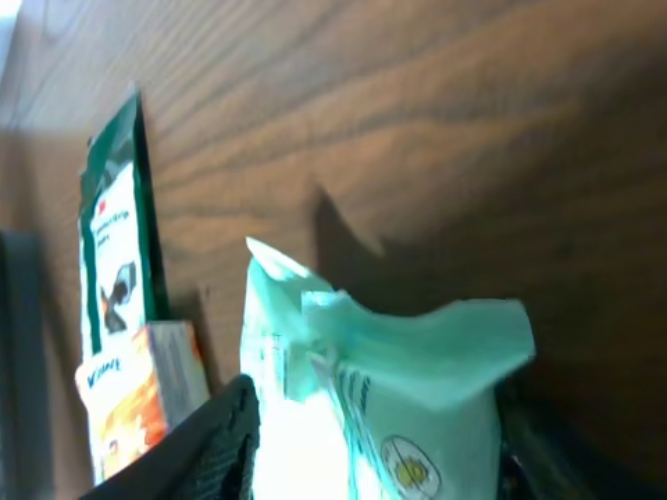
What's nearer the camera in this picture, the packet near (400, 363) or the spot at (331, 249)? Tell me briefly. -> Should be the packet near (400, 363).
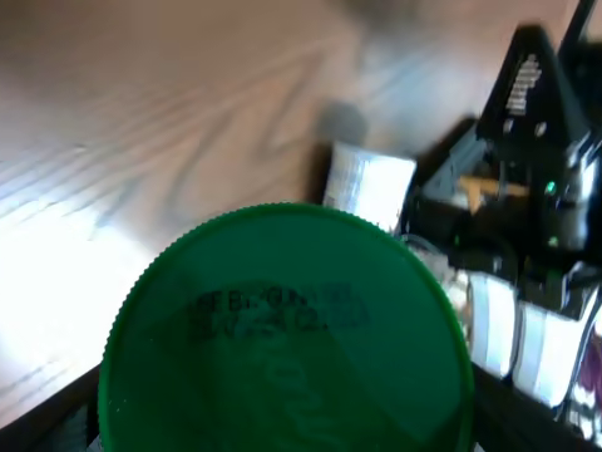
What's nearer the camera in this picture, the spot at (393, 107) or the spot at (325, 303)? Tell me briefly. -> Should be the spot at (325, 303).
